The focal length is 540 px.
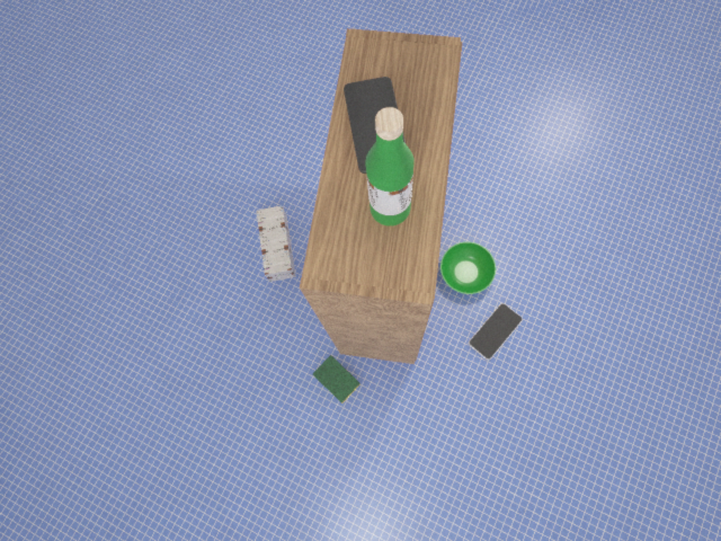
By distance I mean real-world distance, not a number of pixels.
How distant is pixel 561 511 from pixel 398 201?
928 mm

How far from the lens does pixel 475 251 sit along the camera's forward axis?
4.647 feet

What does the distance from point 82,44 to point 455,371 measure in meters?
1.519

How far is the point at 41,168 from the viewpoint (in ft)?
5.216

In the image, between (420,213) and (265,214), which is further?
(265,214)

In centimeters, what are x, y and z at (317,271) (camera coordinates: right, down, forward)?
(-6.2, 0.1, 77.9)

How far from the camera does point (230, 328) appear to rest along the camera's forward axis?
1414mm

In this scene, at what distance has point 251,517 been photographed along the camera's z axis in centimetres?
127.6

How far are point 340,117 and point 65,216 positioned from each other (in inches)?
41.77

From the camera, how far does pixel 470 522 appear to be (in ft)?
4.089

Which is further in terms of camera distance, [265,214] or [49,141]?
[49,141]

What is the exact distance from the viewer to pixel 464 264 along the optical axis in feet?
4.677

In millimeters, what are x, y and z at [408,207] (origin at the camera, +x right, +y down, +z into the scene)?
(68, -88, 765)

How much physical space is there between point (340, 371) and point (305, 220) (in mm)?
429

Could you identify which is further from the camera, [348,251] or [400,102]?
[400,102]

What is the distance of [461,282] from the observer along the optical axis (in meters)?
1.411

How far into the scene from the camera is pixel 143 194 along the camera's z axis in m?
1.545
